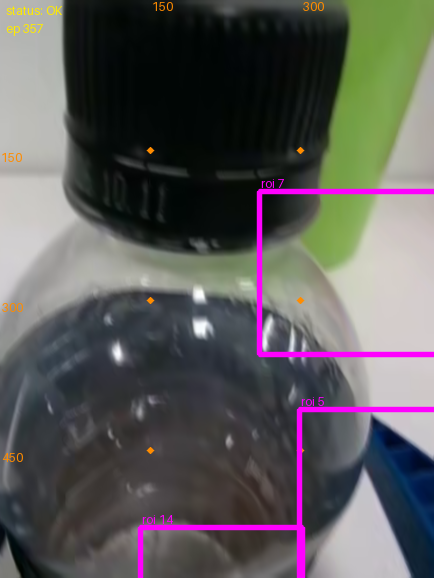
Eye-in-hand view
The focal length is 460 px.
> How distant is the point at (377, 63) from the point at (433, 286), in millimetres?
162
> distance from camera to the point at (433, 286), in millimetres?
333
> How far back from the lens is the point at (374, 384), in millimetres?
249
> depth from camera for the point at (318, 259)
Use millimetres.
324
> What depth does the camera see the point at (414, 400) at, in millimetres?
242
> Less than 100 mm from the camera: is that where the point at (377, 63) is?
no
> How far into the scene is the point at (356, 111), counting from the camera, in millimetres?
262
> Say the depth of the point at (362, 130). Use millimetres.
271
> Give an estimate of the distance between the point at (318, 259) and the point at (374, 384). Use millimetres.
106
